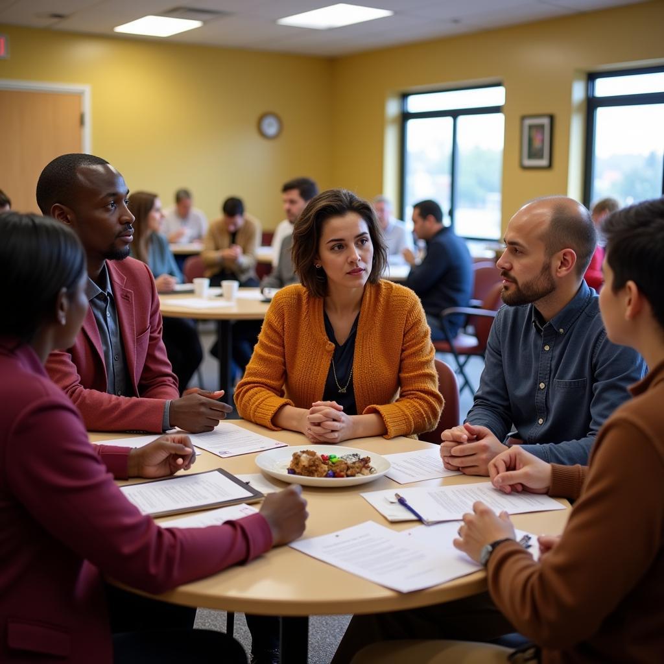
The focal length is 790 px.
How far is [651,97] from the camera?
7469 millimetres

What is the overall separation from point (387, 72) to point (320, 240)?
8.10 metres

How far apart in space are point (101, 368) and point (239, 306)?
7.60 ft

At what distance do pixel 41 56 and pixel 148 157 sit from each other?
1636mm

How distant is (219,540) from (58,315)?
44 centimetres

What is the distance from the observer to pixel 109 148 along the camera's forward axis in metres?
9.55

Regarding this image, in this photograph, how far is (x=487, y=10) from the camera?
761cm

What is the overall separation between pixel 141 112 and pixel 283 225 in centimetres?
418

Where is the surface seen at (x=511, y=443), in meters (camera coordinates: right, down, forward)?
(0.49, 0.31, 2.17)

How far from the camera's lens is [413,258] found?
22.9 ft

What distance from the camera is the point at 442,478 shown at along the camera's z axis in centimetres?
178

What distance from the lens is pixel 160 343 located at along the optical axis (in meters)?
2.51

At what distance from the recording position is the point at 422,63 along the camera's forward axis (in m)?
9.48

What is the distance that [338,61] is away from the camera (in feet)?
35.7

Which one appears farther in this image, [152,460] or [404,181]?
[404,181]

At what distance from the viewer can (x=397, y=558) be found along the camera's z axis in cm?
134

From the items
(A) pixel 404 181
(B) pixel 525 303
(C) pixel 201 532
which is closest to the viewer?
(C) pixel 201 532

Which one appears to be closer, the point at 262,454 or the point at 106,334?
the point at 262,454

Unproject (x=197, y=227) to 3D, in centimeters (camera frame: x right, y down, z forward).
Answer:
(-162, -126, 952)

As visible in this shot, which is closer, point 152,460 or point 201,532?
point 201,532

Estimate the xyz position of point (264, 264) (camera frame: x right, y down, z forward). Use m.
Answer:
(-0.69, -0.70, 8.16)

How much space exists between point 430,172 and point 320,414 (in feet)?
27.4

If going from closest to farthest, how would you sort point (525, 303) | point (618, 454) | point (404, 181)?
1. point (618, 454)
2. point (525, 303)
3. point (404, 181)
